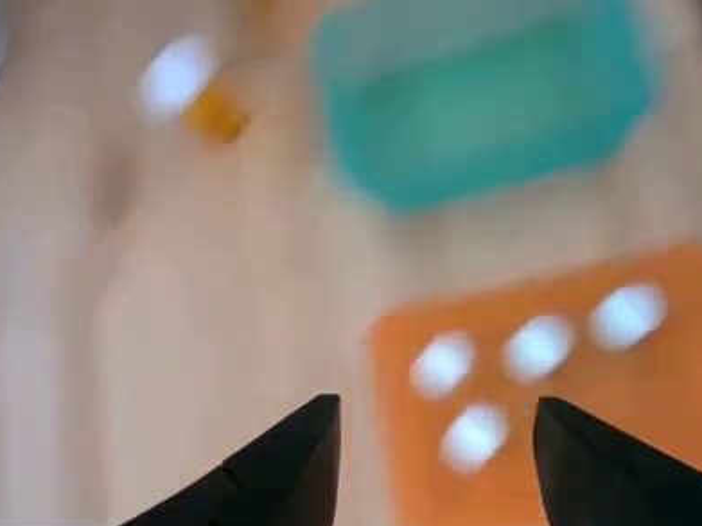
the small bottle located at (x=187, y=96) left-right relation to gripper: Left
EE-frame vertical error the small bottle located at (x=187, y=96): 7.1 cm up
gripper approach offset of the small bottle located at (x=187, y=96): 33.4 cm
